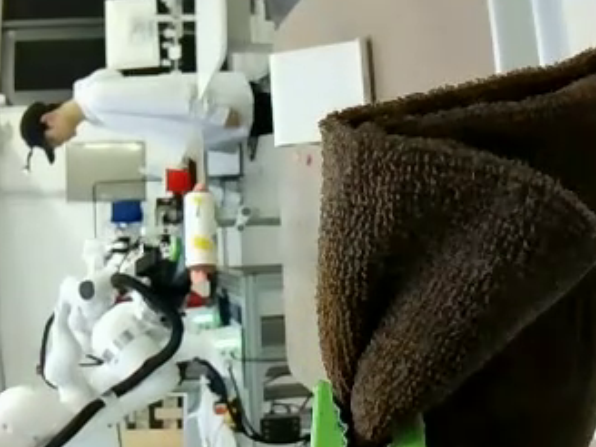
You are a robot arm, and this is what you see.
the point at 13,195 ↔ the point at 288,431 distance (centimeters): 353.6
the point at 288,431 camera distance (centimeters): 241.6
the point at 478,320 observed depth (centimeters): 12.1
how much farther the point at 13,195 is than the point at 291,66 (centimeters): 424.6
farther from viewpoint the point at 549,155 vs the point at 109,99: point at 109,99
